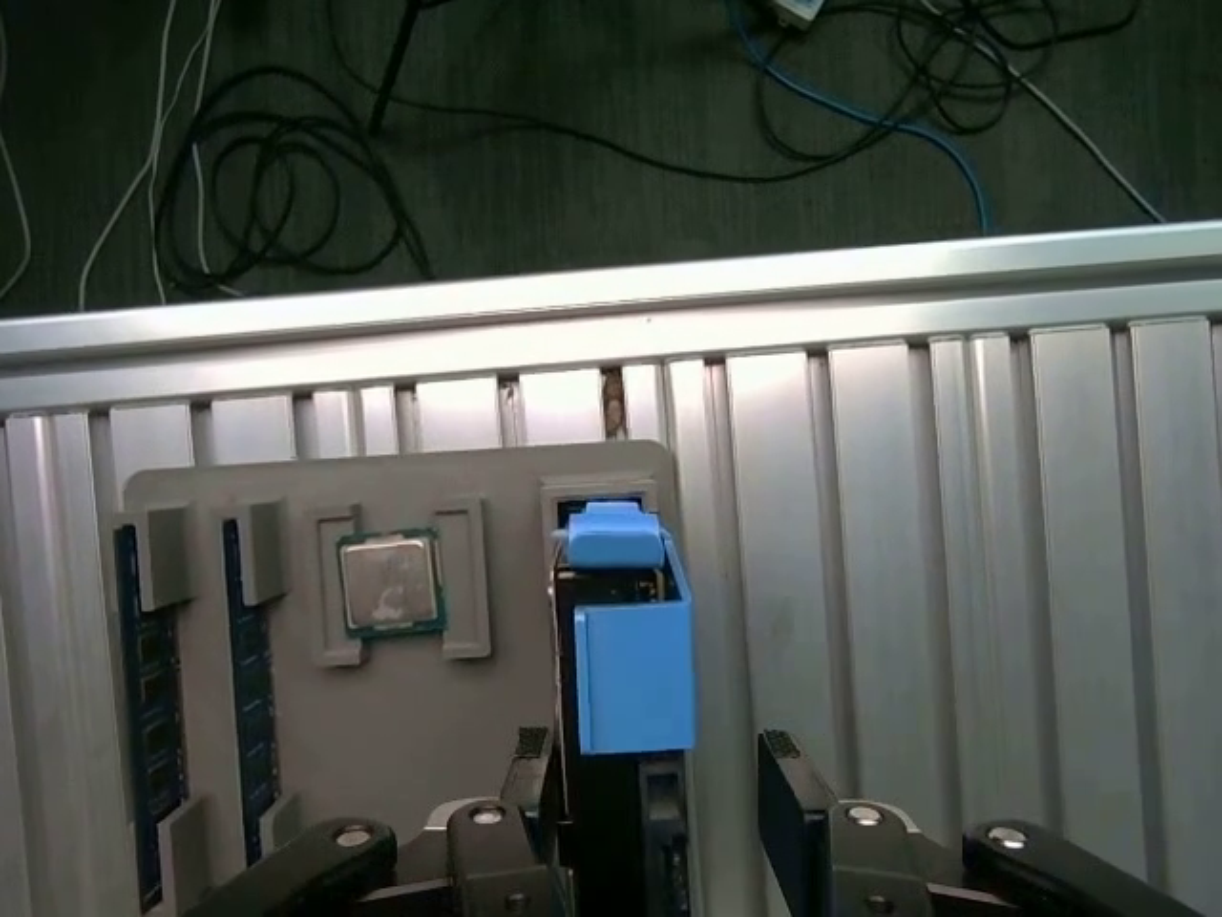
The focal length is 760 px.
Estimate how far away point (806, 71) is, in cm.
110.9
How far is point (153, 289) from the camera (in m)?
1.13
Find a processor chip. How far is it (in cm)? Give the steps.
Location: (392, 581)
Endpoints: (386, 533), (396, 634)
Size in pixels = sqrt((396 - 386)^2 + (634 - 533)^2) = 101 px
Physical size: about 3.7 cm
Distance from the camera = focal length * physical size / size in pixels = 760 * 3.7 / 101 = 27.8 cm
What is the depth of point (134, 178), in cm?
112.8
